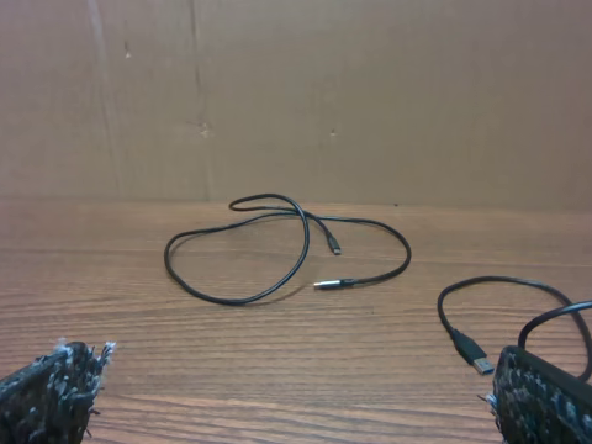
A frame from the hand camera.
camera-to-brown cardboard wall near x=305, y=85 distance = 56.8 cm
camera proximity pixel x=358, y=27 vs pixel x=146, y=196 = pixel x=358, y=27
pixel x=527, y=254 depth estimate = 49.1 cm
depth reading for pixel x=533, y=212 = 59.9 cm
pixel x=249, y=384 z distance from camera = 31.7 cm
pixel x=135, y=257 depth estimate = 49.0 cm
pixel x=481, y=267 z distance from camera = 46.6 cm
